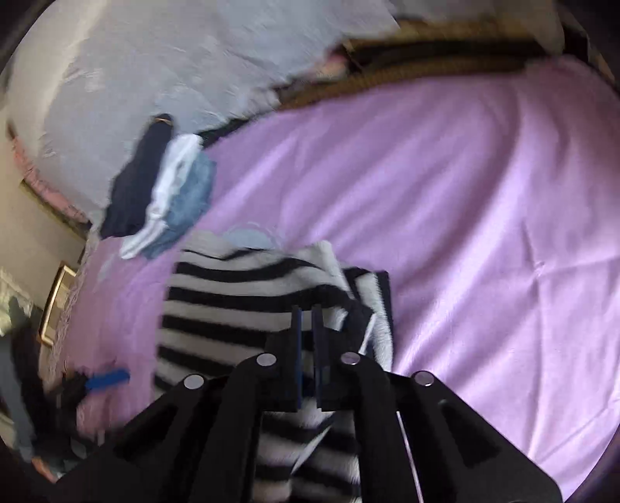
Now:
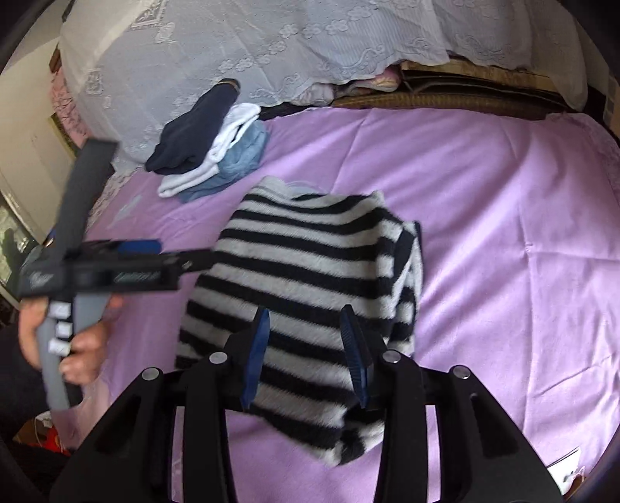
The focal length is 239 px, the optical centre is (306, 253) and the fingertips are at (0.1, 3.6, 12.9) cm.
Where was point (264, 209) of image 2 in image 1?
[192, 282]
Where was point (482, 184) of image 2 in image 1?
[470, 182]
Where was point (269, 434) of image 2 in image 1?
out of view
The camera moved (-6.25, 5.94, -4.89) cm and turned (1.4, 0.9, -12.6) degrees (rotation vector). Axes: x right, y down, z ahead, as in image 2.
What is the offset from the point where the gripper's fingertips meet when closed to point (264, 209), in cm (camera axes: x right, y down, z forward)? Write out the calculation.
In image 1: (192, 282)
Lens distortion: too large to triangulate
Estimated depth ≈ 25.3 cm
Right of the camera ≈ -4.6 cm
Down from the camera ≈ -4.8 cm
Offset = (right, down, depth) − fingertips = (-4.6, -4.8, 25.3) − (0.1, 3.6, 12.9) = (-4.7, -8.4, 12.4) cm
Between the fingers? no
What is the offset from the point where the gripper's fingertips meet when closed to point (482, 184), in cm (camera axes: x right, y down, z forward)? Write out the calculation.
In image 1: (470, 182)
Lens distortion: too large to triangulate
Estimated depth ≈ 22.4 cm
Right of the camera ≈ 21.6 cm
Down from the camera ≈ -8.5 cm
Offset = (right, down, depth) − fingertips = (21.6, -8.5, 22.4) − (0.1, 3.6, 12.9) = (21.5, -12.1, 9.5) cm
Between the fingers? no
